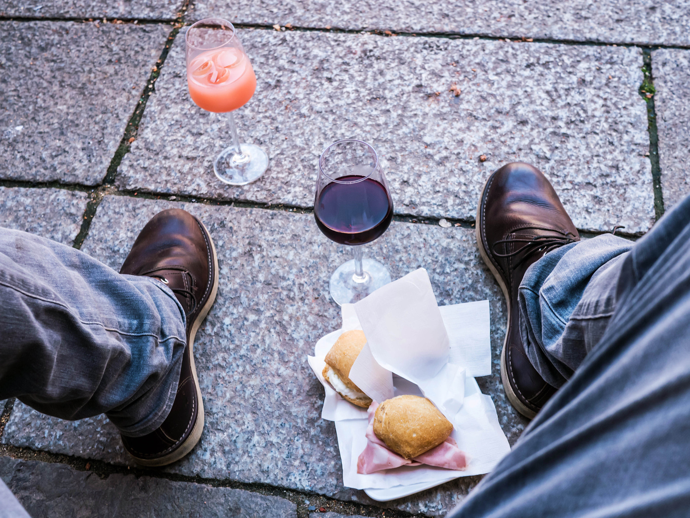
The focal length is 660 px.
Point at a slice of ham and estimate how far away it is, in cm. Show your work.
Position in the image: (393, 459)
Edges: (359, 454), (466, 459)
Size in the image = sqrt((466 - 359)**2 + (459 - 454)**2) = 107 px
Physical size ~ 10.5 cm
Distance = focal length * physical size / size in the image = 660 * 10.5 / 107 = 64.8 cm
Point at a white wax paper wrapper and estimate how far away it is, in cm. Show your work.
Position in the image: (435, 387)
Edges: (341, 456), (489, 342)
Size in the image = sqrt((489 - 341)**2 + (456 - 342)**2) = 187 px
Physical size ~ 19.3 cm
Distance = focal length * physical size / size in the image = 660 * 19.3 / 187 = 68.1 cm
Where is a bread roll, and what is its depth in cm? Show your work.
Position in the image: (410, 425)
Edges: (374, 419), (451, 431)
Size in the image = sqrt((451 - 374)**2 + (431 - 419)**2) = 78 px
Physical size ~ 7.6 cm
Distance = focal length * physical size / size in the image = 660 * 7.6 / 78 = 64.3 cm
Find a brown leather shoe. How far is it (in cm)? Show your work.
Position in the image: (196, 294)
Edges: (174, 461), (178, 209)
Size in the image = sqrt((178 - 174)**2 + (461 - 209)**2) = 252 px
Physical size ~ 29.2 cm
Distance = focal length * physical size / size in the image = 660 * 29.2 / 252 = 76.5 cm
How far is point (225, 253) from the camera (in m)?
0.835
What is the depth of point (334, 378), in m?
0.698
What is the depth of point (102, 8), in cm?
108.9
